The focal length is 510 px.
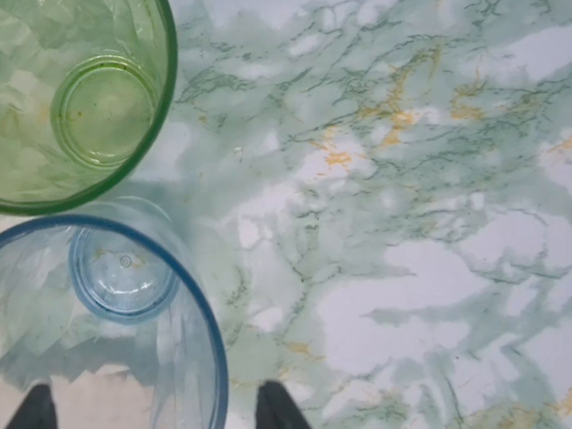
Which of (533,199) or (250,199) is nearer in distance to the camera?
(250,199)

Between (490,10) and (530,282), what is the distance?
0.441ft

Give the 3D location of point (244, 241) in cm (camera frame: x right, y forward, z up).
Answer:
(-2.3, 28.3, -1.2)

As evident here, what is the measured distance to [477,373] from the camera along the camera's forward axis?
31.0cm

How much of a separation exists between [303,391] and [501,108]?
0.173 m

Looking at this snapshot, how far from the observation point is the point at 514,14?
0.302 metres

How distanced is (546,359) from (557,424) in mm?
29

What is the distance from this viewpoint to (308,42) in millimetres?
282

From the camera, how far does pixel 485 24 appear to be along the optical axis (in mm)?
299

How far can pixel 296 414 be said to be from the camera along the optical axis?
0.099 meters

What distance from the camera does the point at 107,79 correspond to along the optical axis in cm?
26.2

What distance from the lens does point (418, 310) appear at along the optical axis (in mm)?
303

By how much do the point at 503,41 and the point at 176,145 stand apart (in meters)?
0.181

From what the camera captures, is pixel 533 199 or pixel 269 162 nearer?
pixel 269 162

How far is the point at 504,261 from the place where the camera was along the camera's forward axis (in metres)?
0.309

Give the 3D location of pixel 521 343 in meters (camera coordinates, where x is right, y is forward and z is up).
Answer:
(0.111, 0.313, -0.057)

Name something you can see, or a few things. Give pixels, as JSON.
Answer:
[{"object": "blue tumbler", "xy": [118, 277]}]
